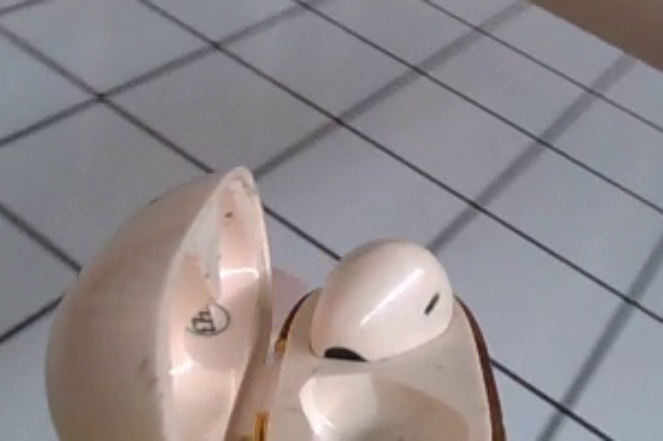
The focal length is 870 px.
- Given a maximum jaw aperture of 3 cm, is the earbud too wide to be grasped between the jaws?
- No
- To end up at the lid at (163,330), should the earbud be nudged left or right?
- Left
